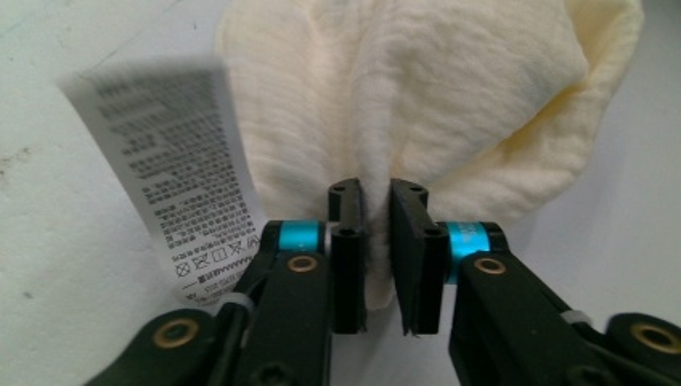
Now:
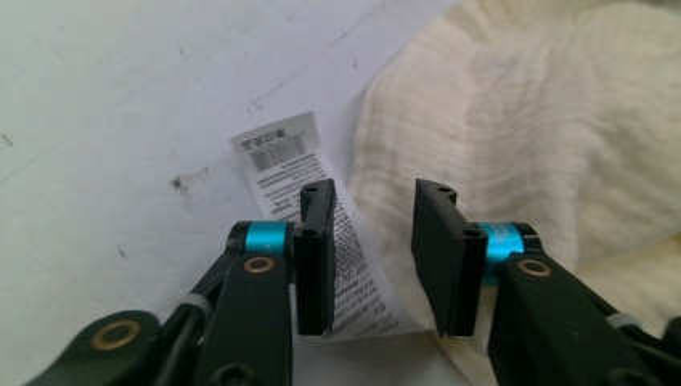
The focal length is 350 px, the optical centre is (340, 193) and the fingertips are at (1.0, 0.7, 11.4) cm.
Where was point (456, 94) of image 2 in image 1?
[306, 36]
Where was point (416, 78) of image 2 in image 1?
[268, 17]
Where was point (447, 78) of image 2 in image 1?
[297, 18]
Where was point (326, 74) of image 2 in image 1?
[163, 39]
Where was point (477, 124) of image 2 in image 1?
[329, 70]
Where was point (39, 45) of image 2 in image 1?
out of view
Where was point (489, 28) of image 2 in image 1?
out of view
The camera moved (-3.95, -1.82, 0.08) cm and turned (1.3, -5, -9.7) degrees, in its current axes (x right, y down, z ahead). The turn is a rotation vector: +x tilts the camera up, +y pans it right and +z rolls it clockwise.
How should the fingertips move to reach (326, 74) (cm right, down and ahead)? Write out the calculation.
Match in image 1: (163, 39)
Lens distortion: small
Without the rotation = (163, 39) rotated by (-1.3, 5, 9.7) degrees = (227, 30)
Shift in x = 227 - 326 = -99 px
Pixels from centre = 227 - 340 = -113 px
Depth = (focal length * move right - pixels from centre * move ahead) / shift = (350 * (-3.95) - (-113) * 0.08) / (-99) = (-1382.5 - (-9.04)) / (-99) = -1373.46 / (-99) = 13.9 cm
Right of the camera = (x - centre x) * depth / focal length = (326 - 340) * 13.9 / 350 = -0.6 cm
Down from the camera = (y - centre y) * depth / focal length = (74 - 193) * 13.9 / 350 = -4.7 cm
Offset = (right, down, depth) - fingertips = (-0.6, -4.7, 13.9) - (1.0, 0.7, 11.4) = (-1.6, -5.4, 2.5) cm
Between the fingers? no
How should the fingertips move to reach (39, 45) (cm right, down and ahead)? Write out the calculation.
Match in image 1: out of view, so can't triangulate
Depth ~ 13.0 cm
Right of the camera = (x - centre x) * depth / focal length = (39 - 340) * 13.0 / 350 = -11.2 cm
Down from the camera = (y - centre y) * depth / focal length = (45 - 193) * 13.0 / 350 = -5.5 cm
Offset = (right, down, depth) - fingertips = (-11.2, -5.5, 13.0) - (1.0, 0.7, 11.4) = (-12.2, -6.2, 1.6) cm
Between the fingers? no
